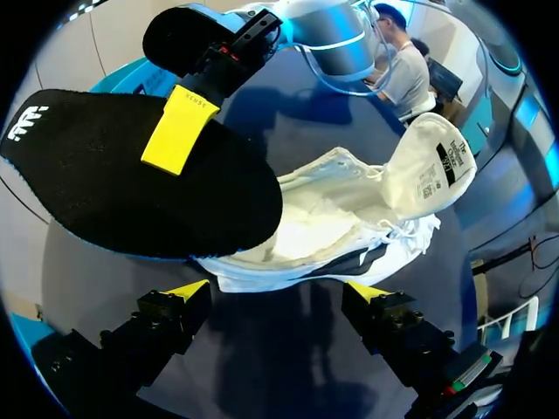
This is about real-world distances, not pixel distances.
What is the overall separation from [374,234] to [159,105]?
0.148 metres

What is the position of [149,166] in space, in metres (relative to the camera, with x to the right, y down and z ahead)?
(-0.056, -0.021, 0.065)

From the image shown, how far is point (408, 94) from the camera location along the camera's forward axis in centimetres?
59.4

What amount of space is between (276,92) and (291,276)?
1.372 ft

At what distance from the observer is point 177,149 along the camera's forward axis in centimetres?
6.9

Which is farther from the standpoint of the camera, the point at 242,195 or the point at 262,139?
the point at 262,139

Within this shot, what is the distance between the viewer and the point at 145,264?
18.7 cm

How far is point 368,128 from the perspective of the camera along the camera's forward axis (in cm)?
33.0

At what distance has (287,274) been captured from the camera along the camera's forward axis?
0.128 meters

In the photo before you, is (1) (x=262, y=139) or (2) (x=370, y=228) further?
(1) (x=262, y=139)

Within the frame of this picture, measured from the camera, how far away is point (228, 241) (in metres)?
0.084

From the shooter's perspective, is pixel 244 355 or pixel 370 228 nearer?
pixel 370 228

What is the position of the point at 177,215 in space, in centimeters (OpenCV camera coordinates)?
(-4.3, 0.1, 7.0)

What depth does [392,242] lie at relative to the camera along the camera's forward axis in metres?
0.154

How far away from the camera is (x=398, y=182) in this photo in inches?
4.73

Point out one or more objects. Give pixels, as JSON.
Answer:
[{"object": "shoe", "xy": [349, 218]}]

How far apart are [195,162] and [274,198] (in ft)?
0.158

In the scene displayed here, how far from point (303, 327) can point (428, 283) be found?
19.7 cm
